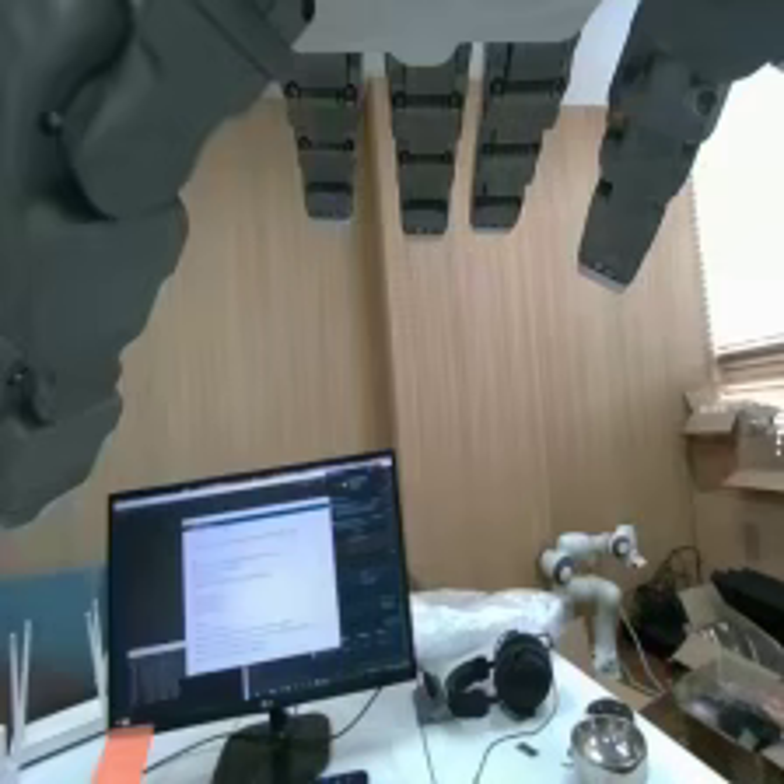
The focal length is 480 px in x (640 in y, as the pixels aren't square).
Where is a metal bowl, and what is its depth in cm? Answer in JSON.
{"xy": [607, 750], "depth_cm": 72.0}
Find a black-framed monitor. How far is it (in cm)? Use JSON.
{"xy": [267, 593], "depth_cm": 88.2}
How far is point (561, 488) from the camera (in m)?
2.818
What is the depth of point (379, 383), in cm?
271.5
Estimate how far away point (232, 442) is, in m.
2.460
